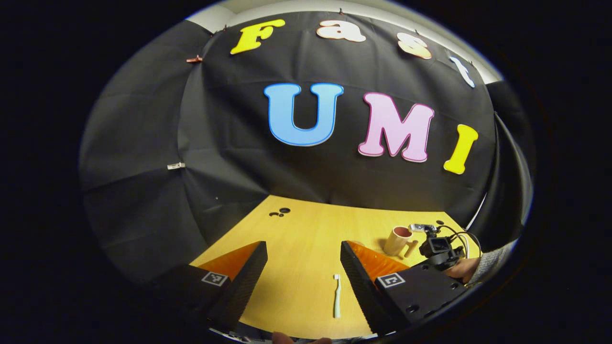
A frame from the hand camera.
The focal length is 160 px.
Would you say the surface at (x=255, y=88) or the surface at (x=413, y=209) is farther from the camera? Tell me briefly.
I think the surface at (x=413, y=209).
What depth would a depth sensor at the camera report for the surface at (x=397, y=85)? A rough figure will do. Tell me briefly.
Roughly 46 cm from the viewpoint.
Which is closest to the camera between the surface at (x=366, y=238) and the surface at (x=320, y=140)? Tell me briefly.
The surface at (x=366, y=238) sits closer.
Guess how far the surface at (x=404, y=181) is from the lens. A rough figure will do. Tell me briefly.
63 cm.
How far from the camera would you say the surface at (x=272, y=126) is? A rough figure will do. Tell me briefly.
Looks like 62 cm.
